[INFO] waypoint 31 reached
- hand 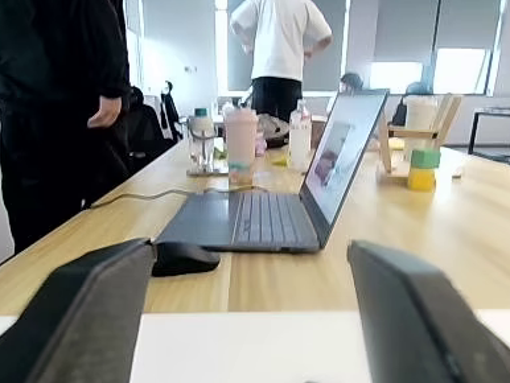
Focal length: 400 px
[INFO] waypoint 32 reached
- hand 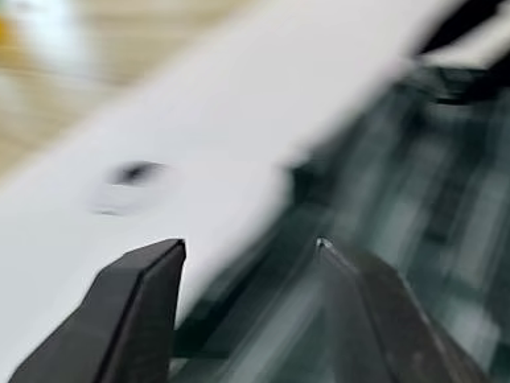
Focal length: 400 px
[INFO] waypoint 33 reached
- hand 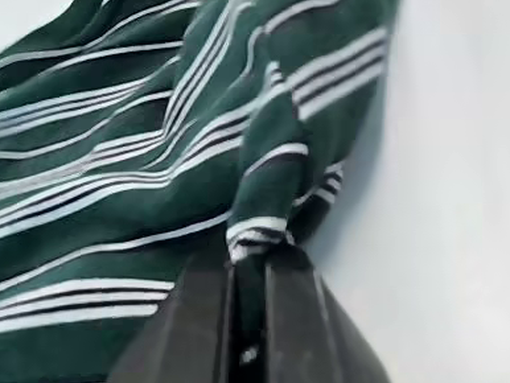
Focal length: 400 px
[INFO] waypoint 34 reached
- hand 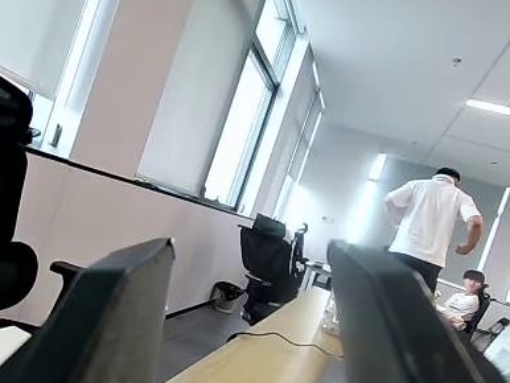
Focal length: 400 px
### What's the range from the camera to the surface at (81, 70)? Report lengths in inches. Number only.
63.6

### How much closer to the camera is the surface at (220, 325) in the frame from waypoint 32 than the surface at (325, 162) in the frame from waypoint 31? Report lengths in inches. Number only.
20.1

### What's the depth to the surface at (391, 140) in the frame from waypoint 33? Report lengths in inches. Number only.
4.8

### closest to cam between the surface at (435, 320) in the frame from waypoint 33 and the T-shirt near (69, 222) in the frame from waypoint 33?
surface at (435, 320) in the frame from waypoint 33

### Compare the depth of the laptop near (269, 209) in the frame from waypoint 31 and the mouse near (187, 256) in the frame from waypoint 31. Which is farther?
laptop

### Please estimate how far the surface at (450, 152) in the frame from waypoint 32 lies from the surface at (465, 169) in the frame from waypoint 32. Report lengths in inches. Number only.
0.7

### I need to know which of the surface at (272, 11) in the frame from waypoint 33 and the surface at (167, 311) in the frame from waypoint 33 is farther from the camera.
surface at (272, 11) in the frame from waypoint 33

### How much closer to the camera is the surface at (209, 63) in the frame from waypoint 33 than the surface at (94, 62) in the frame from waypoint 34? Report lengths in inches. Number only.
57.4

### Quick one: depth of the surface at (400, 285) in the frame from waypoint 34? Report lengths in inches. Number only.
2.8

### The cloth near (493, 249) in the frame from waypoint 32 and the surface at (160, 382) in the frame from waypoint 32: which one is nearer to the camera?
surface at (160, 382) in the frame from waypoint 32

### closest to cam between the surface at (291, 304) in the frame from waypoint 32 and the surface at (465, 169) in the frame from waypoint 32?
surface at (291, 304) in the frame from waypoint 32

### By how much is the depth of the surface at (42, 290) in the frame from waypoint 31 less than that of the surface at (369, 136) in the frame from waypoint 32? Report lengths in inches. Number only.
8.3

